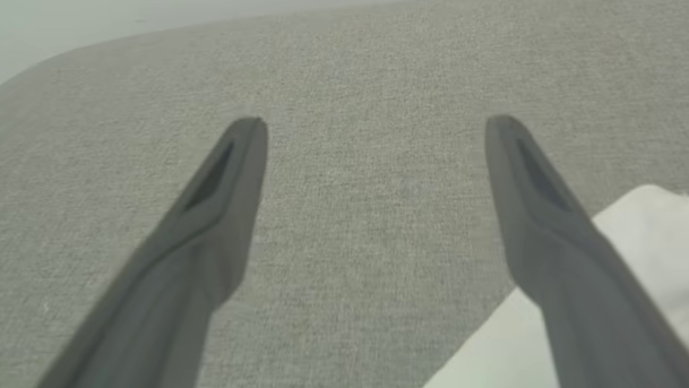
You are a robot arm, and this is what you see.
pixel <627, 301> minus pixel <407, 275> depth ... -140 mm
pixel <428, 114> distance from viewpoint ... 266 mm
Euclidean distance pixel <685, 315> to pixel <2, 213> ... 299 mm
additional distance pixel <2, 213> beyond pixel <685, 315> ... 157 mm
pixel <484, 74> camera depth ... 281 mm
